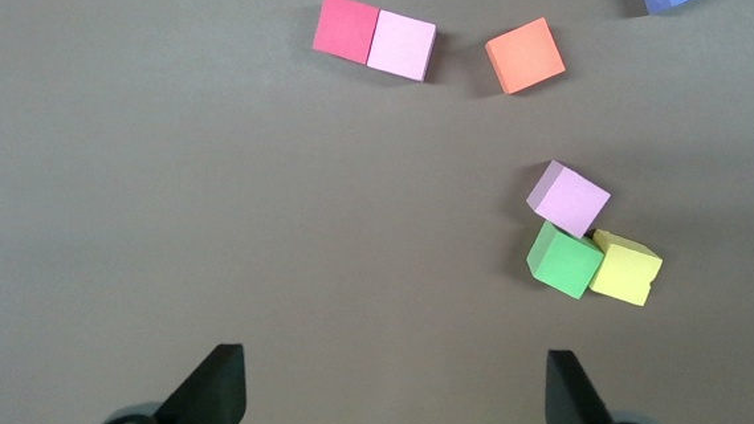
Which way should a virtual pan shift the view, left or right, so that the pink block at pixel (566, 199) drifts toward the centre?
right
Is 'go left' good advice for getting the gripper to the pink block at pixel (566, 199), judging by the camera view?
no
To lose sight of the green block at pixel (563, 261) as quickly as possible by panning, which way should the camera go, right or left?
left
